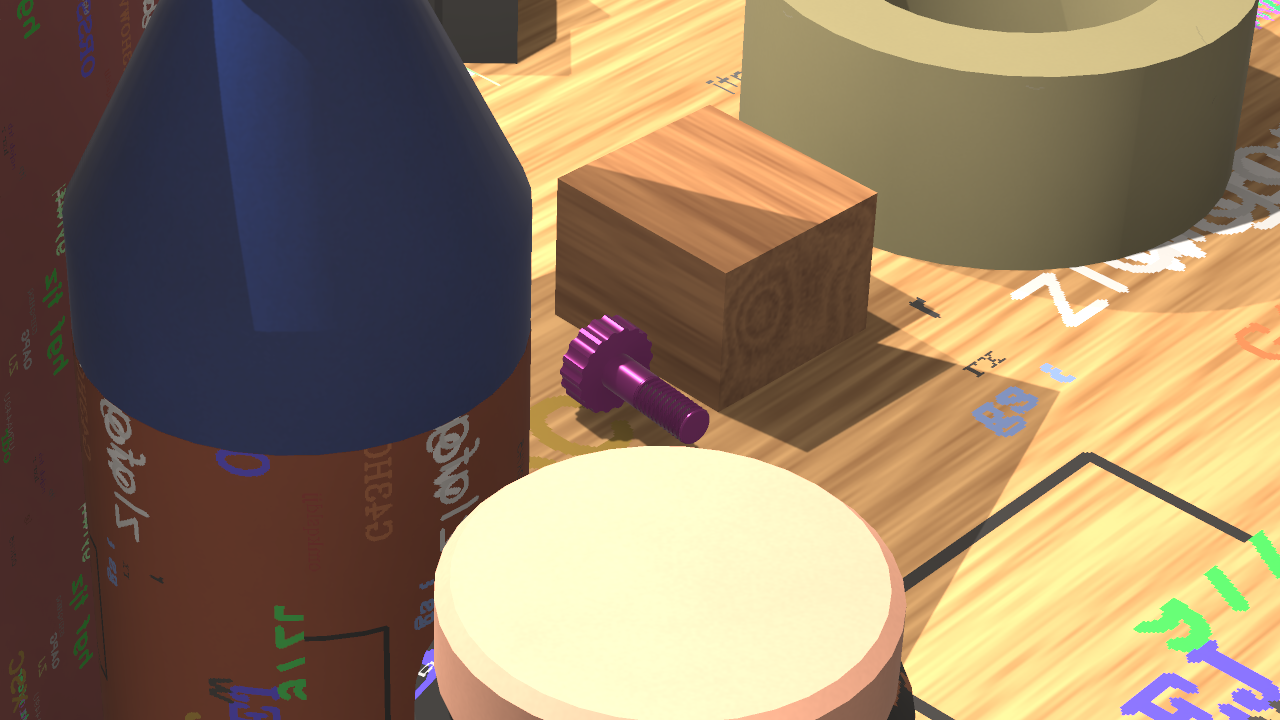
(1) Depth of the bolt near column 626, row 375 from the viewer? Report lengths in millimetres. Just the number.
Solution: 638
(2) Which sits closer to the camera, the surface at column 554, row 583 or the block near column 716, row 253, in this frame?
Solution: surface at column 554, row 583
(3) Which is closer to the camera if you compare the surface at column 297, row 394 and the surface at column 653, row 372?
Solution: surface at column 297, row 394
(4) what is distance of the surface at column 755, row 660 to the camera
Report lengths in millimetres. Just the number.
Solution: 391
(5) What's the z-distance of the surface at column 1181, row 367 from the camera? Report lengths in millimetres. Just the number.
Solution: 668
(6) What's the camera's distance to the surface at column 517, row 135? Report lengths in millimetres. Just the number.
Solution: 737
